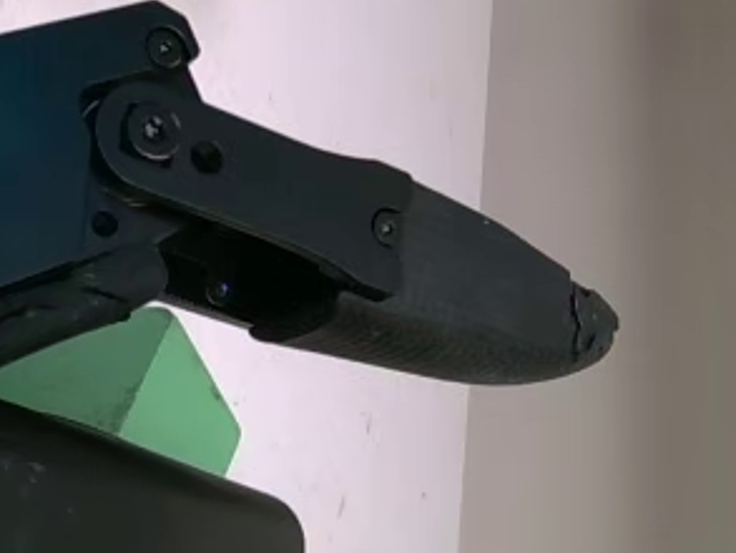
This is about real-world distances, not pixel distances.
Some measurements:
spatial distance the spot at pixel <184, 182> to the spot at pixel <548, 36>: 67.2 cm.
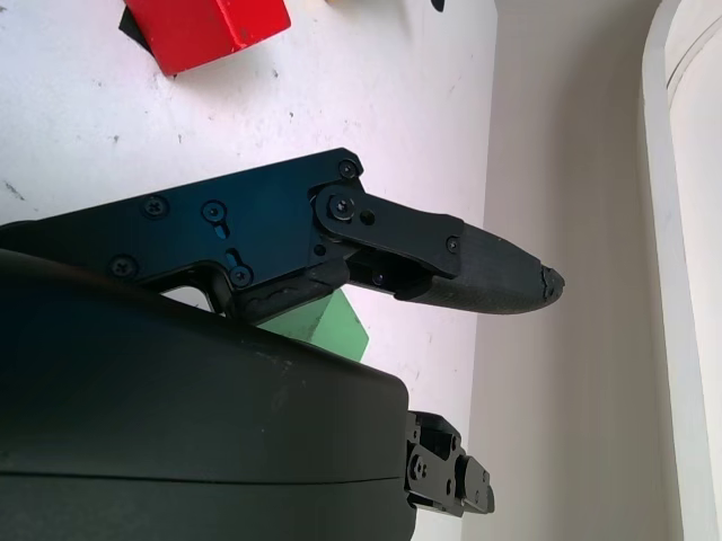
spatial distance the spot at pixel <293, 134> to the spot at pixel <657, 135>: 49.8 cm.
